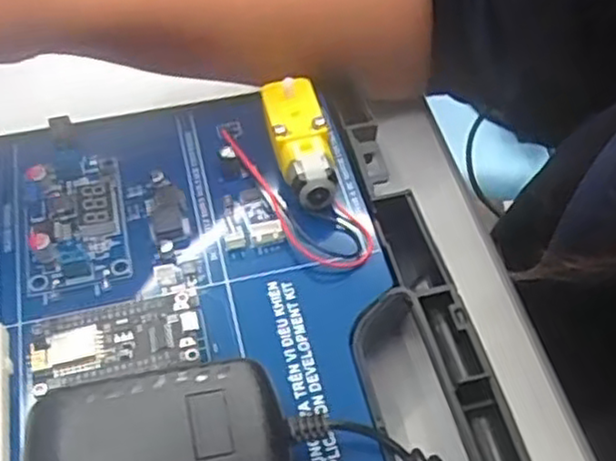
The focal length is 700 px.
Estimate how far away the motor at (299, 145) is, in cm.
30.5
